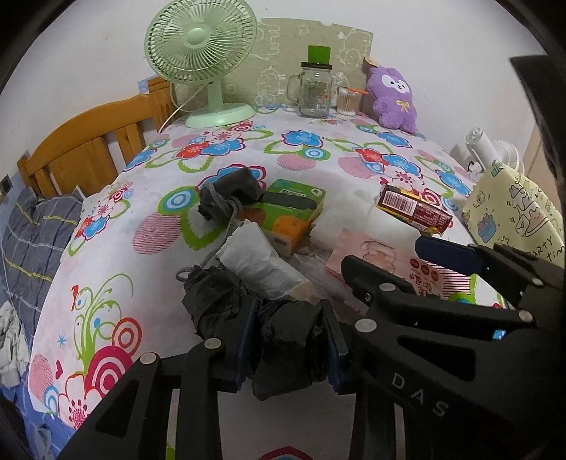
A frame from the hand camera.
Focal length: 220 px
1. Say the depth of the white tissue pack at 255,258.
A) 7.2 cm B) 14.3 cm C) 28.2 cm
B
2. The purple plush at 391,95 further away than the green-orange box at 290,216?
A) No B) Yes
B
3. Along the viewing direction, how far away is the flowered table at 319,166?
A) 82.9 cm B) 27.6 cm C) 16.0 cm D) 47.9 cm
B
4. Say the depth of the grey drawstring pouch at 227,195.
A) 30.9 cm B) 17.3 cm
B
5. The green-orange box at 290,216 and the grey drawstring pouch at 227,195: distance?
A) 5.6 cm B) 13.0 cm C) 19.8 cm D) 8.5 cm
A
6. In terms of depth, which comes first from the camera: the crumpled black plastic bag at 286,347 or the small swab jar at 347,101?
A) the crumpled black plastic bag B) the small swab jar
A
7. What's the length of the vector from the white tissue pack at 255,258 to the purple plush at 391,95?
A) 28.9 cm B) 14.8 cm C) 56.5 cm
C
